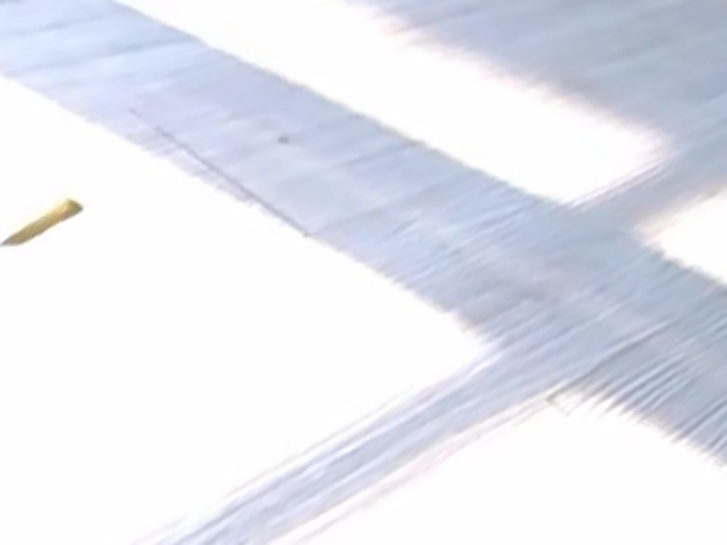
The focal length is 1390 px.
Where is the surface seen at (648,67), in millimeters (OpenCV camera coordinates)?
(189, -136, 903)

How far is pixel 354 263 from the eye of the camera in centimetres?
68.9

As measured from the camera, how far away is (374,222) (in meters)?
0.719

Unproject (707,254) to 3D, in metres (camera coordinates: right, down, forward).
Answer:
(0.180, -0.010, 0.715)

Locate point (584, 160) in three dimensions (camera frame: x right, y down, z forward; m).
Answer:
(0.133, -0.067, 0.826)

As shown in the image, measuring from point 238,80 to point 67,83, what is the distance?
0.100m

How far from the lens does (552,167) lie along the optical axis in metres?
0.829

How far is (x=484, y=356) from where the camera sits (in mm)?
634

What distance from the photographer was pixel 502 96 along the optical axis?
885 millimetres

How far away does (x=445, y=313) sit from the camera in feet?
2.165

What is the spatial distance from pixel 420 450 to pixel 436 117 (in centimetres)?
36.9

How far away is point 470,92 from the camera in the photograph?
2.939 feet

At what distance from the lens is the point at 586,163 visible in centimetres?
82.3

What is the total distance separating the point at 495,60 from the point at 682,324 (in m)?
0.304

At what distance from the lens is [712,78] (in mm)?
896
